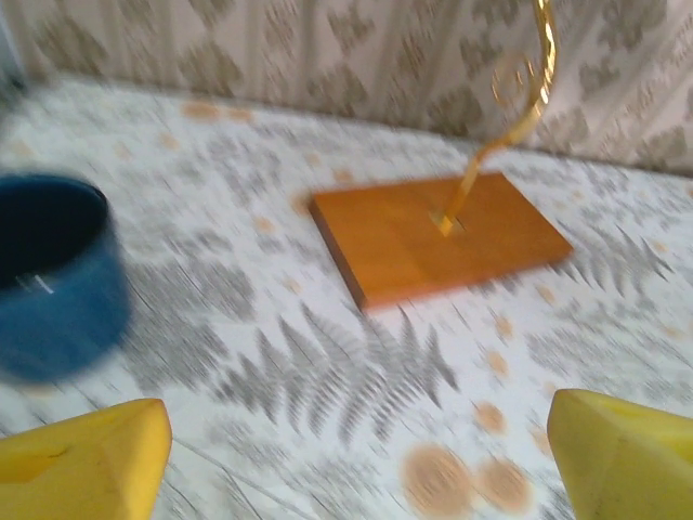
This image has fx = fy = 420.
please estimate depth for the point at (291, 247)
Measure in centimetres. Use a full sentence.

In camera coordinates, the point at (291, 247) has a depth of 33.9 centimetres.

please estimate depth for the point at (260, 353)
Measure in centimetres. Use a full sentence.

In camera coordinates, the point at (260, 353) has a depth of 27.1 centimetres.

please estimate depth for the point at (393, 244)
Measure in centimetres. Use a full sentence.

In camera coordinates, the point at (393, 244) has a depth of 33.6 centimetres.

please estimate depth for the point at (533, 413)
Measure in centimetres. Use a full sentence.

In camera coordinates, the point at (533, 413) has a depth of 27.7 centimetres.

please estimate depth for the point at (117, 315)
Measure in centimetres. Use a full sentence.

In camera coordinates, the point at (117, 315) has a depth of 23.3 centimetres.

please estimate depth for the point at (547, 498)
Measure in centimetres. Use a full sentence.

In camera coordinates, the point at (547, 498) has a depth of 24.2 centimetres.

